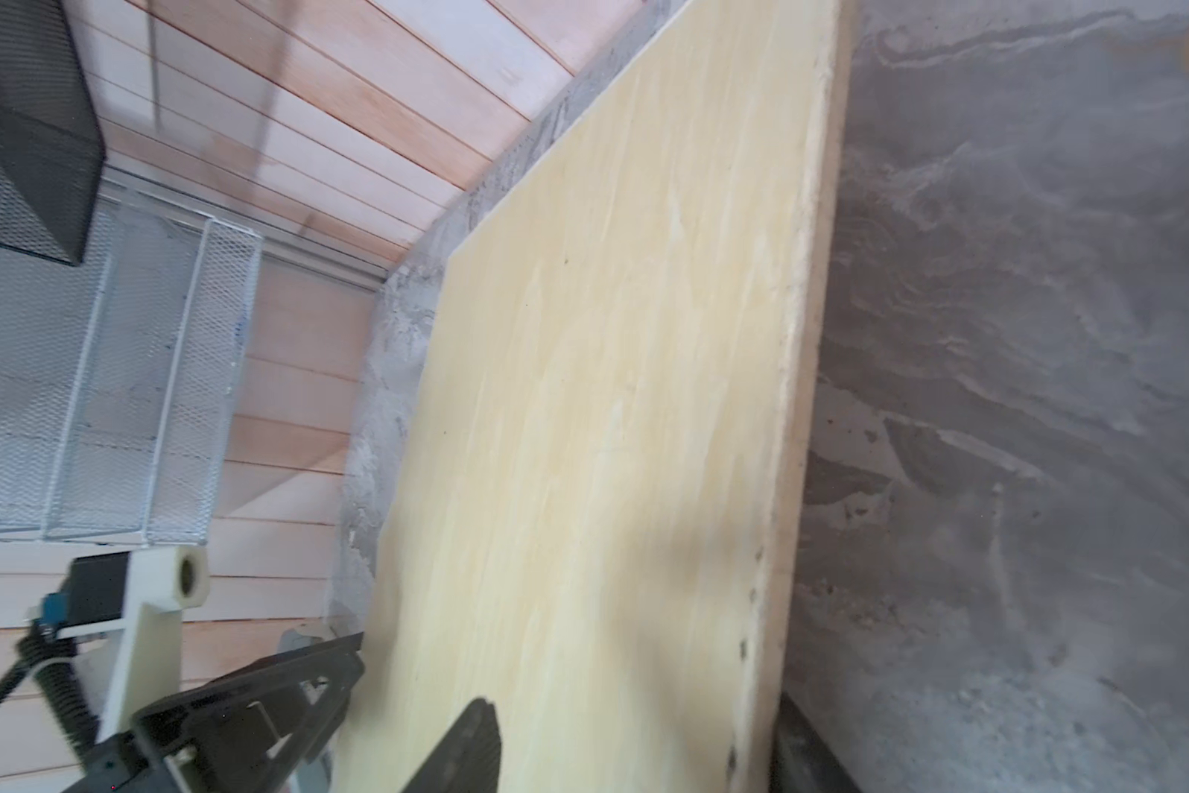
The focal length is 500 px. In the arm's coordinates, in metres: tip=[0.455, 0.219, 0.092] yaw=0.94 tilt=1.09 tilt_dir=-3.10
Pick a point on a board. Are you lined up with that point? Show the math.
Board: at (593, 529)
Going straight down, the gripper lands at: (650, 724)
Error right in the picture ~ -0.026 m
Error up in the picture ~ 0.039 m
Picture right, in the arm's axes = (cos(yaw), sin(yaw)) = (cos(0.94), sin(0.94)) = (0.590, 0.808)
Picture up, in the arm's axes = (-sin(yaw), cos(yaw)) = (-0.808, 0.590)
Move = error right * picture right + error up * picture up = -0.026 * (0.590, 0.808) + 0.039 * (-0.808, 0.590) = (-0.047, 0.002) m
Goal = tip + move = (0.455, 0.219) + (-0.047, 0.002) = (0.408, 0.221) m
Distance to move = sqrt((-0.047)**2 + 0.002**2) = 0.047 m
Lined up (within 0.02 m)? 0.047 >= 0.02, so no
